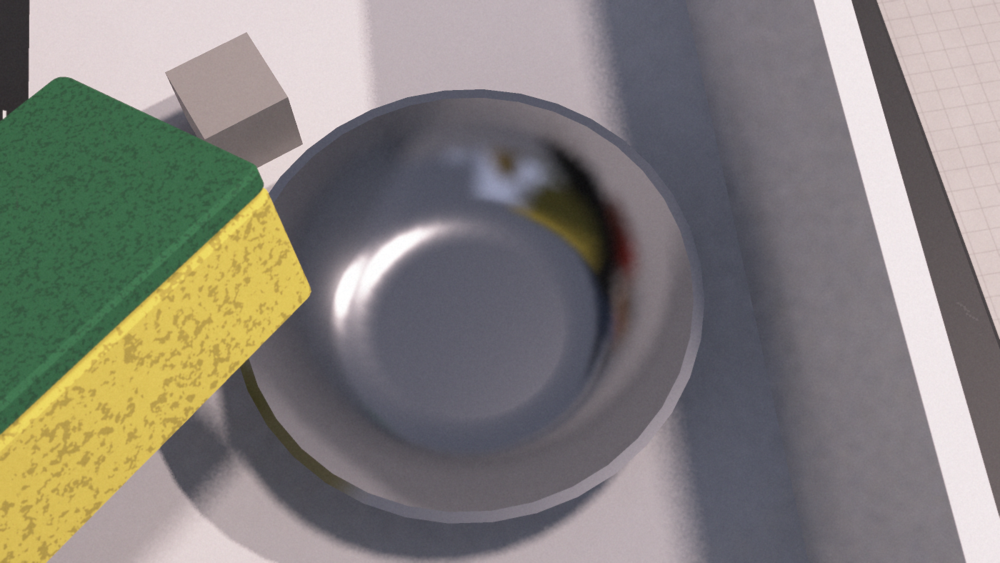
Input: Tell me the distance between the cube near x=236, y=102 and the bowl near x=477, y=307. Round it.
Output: Around 4 inches.
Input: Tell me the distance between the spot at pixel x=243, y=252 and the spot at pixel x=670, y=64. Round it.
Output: Around 8 inches.
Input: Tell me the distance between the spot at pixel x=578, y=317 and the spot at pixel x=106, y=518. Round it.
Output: Around 6 inches.
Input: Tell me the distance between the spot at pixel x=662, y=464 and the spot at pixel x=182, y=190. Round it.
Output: Around 7 inches.
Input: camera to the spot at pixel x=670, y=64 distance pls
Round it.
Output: Around 16 inches.
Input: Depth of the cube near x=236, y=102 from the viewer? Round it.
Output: Around 15 inches.
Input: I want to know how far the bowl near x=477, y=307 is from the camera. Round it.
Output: Around 15 inches.
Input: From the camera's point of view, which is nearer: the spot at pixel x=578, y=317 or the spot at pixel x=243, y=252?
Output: The spot at pixel x=243, y=252.
